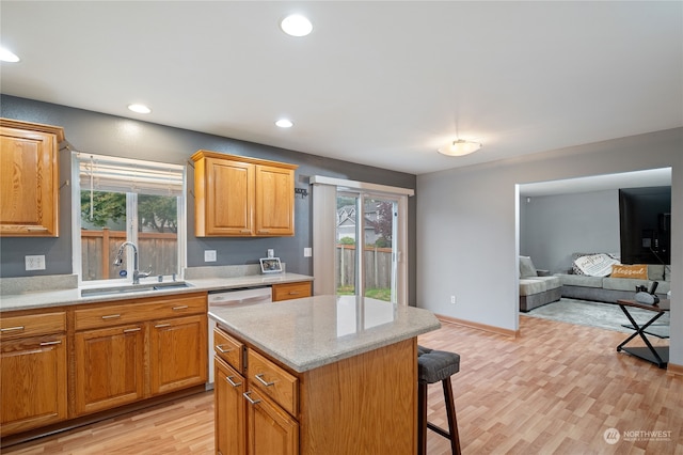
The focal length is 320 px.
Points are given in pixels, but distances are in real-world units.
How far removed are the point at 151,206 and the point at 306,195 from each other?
1.74 m

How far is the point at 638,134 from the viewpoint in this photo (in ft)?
10.9

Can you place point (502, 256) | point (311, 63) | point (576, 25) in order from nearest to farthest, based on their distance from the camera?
point (576, 25) → point (311, 63) → point (502, 256)

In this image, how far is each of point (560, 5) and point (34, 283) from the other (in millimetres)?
3816

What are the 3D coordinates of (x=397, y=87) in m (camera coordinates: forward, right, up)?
(2.31, 0.40, 1.00)

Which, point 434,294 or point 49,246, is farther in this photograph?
point 434,294

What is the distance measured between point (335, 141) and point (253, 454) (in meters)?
2.98

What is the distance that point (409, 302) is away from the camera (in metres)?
5.39

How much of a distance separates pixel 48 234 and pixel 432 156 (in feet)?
13.1

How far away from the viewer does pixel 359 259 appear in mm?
4809

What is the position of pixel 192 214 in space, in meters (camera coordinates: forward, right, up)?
(3.24, -1.49, 0.13)

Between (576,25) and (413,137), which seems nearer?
(576,25)

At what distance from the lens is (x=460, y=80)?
7.19 feet

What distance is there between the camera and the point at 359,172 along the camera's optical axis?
4746mm

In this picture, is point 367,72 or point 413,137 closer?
point 367,72

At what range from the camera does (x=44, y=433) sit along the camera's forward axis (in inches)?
87.5

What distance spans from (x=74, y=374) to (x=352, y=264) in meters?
3.31

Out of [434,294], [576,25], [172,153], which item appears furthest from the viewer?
[434,294]

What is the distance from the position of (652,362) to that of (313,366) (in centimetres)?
408

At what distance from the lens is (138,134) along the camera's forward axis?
9.75 ft

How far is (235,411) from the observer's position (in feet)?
5.30

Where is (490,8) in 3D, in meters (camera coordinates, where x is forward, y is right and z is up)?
(1.49, 0.68, 1.01)

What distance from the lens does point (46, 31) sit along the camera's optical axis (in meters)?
1.69
